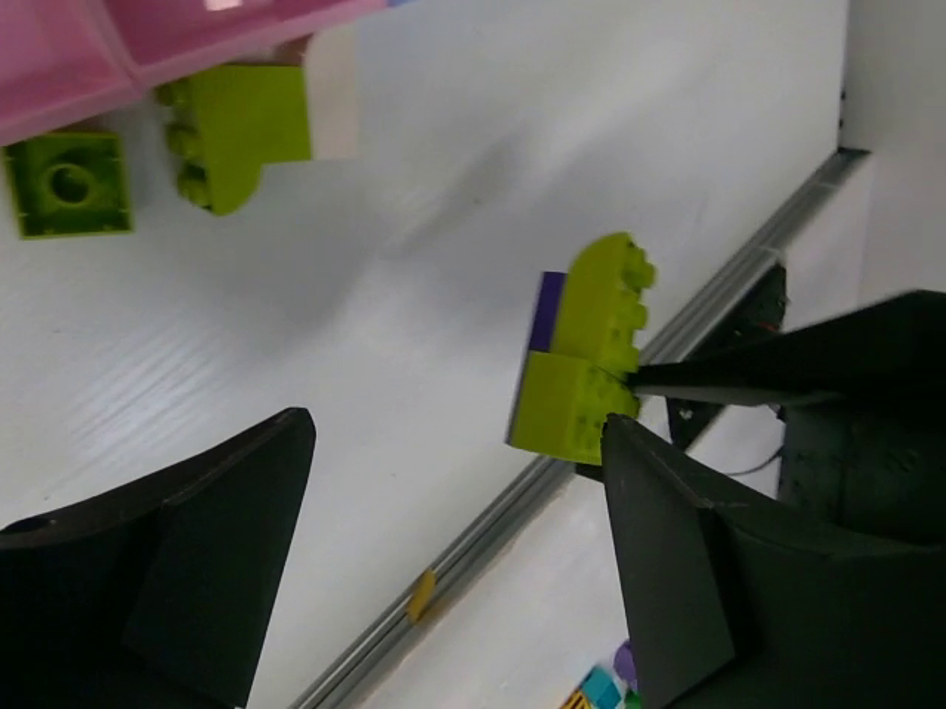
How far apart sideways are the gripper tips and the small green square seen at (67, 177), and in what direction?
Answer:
left 4.8 in
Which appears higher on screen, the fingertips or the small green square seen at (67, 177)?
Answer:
the small green square seen at (67, 177)
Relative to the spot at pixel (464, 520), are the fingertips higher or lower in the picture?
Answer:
higher
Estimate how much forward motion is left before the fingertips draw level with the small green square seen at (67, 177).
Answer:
2.9 in
